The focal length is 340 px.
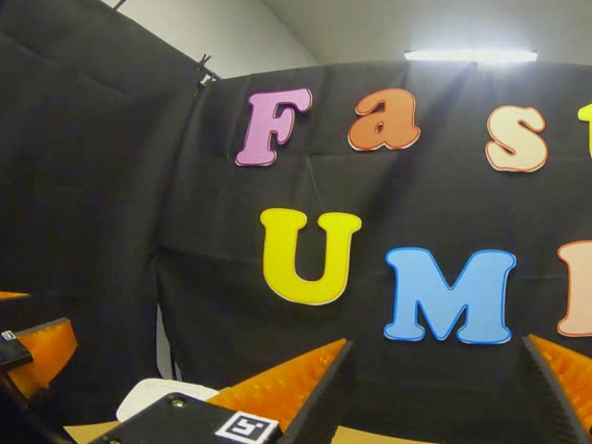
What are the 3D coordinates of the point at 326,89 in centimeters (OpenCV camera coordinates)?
(7.4, -50.5, 106.4)

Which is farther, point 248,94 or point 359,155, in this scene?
point 248,94

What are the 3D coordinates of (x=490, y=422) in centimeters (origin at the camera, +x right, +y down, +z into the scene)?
(46.1, 67.4, 66.8)

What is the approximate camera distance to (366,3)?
202.4 centimetres

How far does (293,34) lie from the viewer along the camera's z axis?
261.1 centimetres

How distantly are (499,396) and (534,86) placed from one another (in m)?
1.075

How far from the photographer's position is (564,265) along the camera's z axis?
631 millimetres

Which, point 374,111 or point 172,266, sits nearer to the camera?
point 374,111

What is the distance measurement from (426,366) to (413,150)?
0.700 meters

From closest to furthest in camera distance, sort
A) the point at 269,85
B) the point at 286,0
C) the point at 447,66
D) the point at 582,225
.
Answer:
1. the point at 582,225
2. the point at 447,66
3. the point at 269,85
4. the point at 286,0

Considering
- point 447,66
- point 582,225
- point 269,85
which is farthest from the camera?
point 269,85

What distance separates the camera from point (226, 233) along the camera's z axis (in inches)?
44.50

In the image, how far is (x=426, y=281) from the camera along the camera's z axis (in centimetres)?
81.5

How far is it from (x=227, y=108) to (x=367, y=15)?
5.856 ft

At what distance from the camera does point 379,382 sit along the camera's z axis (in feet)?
2.784

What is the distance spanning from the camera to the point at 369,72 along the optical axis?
3.306 feet

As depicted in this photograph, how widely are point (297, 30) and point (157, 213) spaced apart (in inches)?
89.76

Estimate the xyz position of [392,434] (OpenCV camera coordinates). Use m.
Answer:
(0.206, 0.747, 0.809)

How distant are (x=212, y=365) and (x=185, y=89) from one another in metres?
1.226

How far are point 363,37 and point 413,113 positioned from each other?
214.4cm

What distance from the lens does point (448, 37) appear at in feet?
7.167

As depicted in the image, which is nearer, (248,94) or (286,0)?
(248,94)

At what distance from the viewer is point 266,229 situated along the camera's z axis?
105.8 cm
